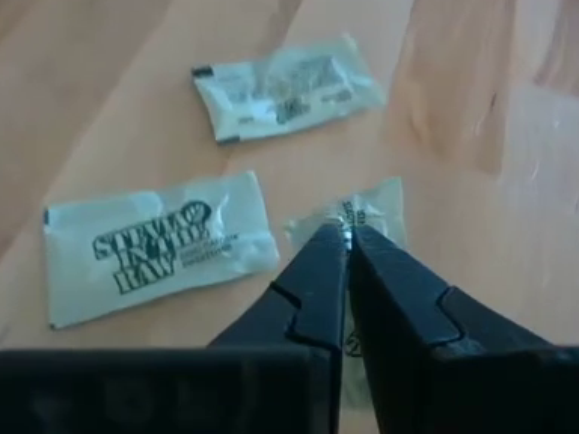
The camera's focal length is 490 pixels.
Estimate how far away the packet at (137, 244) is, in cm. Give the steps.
True size ~ 6.1 cm
Edge pixels: (48, 269), (264, 209)
Apparent size = sqrt((264 - 48)**2 + (269 - 209)**2) = 224 px
Depth = focal length * true size / apparent size = 490 * 6.1 / 224 = 13.3 cm
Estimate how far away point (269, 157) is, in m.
0.158
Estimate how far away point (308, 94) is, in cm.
17.1
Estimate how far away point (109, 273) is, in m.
0.132
